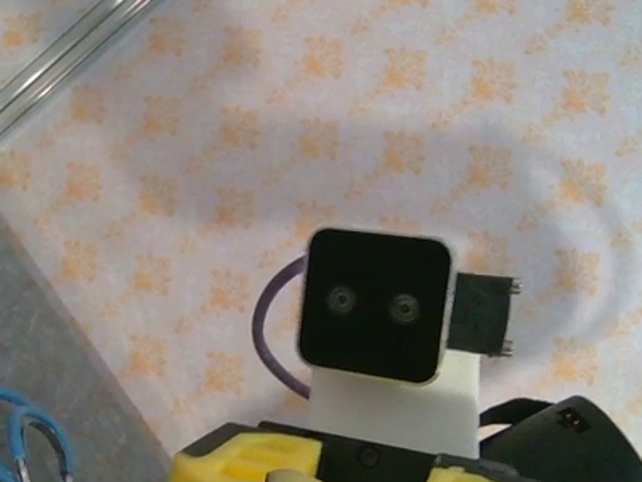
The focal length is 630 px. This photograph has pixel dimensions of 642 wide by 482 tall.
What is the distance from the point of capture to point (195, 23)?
745 millimetres

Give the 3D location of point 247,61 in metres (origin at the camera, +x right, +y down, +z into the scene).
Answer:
(-0.086, -0.206, 0.736)

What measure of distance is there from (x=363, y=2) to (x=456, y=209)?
0.26 metres

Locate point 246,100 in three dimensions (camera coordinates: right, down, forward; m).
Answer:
(-0.087, -0.161, 0.732)

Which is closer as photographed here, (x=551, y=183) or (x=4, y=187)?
(x=551, y=183)

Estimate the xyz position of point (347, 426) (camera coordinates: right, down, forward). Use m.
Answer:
(0.008, 0.057, 0.192)

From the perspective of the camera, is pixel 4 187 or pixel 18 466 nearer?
pixel 18 466

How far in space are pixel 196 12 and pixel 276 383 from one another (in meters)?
0.44

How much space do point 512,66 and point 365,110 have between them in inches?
6.35

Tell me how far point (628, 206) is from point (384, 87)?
0.28m

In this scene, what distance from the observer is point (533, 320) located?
0.68 m

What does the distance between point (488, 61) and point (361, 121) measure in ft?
0.48

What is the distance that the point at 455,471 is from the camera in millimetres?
154

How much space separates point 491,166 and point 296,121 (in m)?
0.22

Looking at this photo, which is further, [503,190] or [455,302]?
[503,190]

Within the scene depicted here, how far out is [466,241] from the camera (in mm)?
694

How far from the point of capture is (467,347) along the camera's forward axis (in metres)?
0.19

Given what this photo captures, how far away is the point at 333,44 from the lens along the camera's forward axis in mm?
727

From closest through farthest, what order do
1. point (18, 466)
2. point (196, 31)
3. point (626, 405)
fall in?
point (18, 466) → point (626, 405) → point (196, 31)

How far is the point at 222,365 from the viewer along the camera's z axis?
2.320ft

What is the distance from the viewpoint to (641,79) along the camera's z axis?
69.1 centimetres

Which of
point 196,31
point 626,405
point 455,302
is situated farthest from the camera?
point 196,31

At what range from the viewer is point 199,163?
73.1cm
